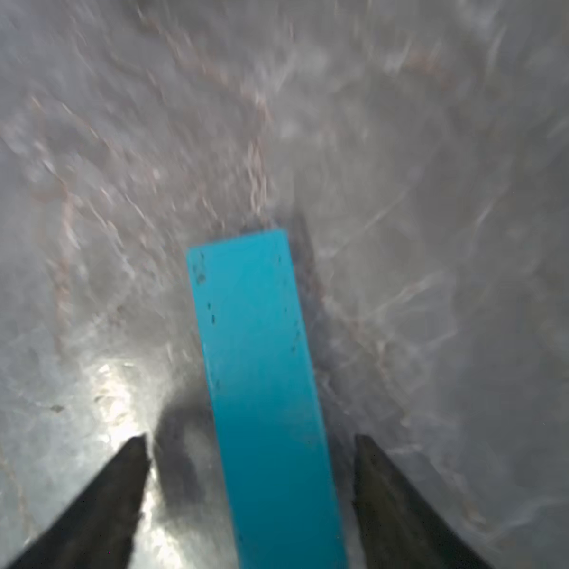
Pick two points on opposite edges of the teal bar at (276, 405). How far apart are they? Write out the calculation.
True size ≈ 2.6 cm
Opposite edges: (214, 416), (317, 398)
Size in pixels = √((317 − 214)² + (416 − 398)²) = 105 px
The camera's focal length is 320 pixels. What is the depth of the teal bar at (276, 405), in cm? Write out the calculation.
Depth = focal length × true size / size in pixels = 320 × 2.6 / 105 = 7.9 cm
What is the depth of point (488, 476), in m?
0.090
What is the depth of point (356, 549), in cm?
9.2
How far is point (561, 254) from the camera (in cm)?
9.2
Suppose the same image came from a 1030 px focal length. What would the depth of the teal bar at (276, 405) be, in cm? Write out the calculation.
Depth = focal length × true size / size in pixels = 1030 × 2.6 / 105 = 25.5 cm
